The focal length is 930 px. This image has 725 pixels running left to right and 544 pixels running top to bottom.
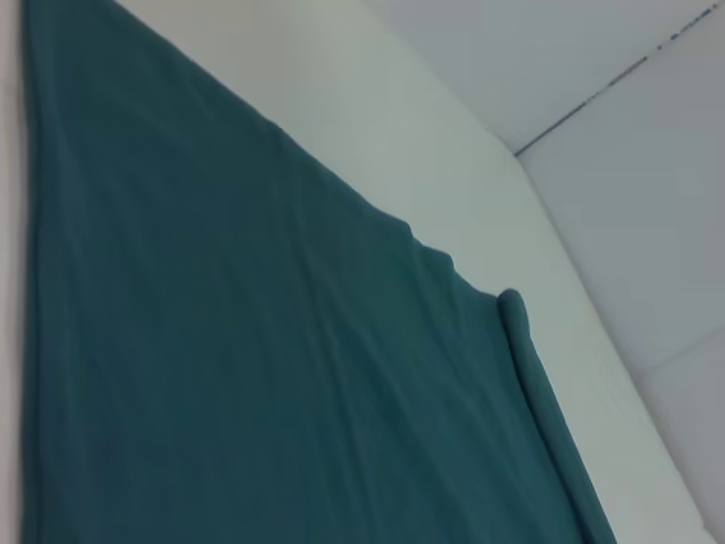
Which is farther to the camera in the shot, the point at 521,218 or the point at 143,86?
the point at 521,218

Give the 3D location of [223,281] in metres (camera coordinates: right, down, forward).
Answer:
(-0.063, 0.004, 0.420)

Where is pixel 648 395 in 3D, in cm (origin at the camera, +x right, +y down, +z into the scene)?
(32.3, 14.0, 104.5)

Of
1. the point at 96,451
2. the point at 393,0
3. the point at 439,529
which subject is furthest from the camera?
the point at 393,0

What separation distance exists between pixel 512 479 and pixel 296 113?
0.286 metres

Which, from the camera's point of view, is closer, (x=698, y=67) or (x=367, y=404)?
(x=367, y=404)

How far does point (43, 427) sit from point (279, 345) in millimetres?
156

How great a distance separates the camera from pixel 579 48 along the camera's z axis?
1181mm

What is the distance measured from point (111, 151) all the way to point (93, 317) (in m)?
0.106

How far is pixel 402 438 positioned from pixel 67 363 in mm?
211

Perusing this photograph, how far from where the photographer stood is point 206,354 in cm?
37.1

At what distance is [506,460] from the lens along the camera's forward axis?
570 millimetres

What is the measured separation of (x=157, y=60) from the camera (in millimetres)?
505

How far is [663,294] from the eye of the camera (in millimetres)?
1083

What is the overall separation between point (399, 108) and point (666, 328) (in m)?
0.417

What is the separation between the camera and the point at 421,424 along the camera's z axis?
50.1 cm

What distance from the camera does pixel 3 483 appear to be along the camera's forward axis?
260mm

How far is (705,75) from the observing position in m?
1.162

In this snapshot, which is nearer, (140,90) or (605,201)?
(140,90)

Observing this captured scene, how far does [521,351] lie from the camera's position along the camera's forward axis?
72.8 centimetres

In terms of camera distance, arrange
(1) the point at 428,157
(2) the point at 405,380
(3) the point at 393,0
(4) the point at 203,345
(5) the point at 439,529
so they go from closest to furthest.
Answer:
(4) the point at 203,345 → (5) the point at 439,529 → (2) the point at 405,380 → (1) the point at 428,157 → (3) the point at 393,0

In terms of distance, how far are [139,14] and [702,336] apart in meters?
0.747

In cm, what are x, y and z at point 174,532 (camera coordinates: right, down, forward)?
(-6.0, 8.3, 29.4)
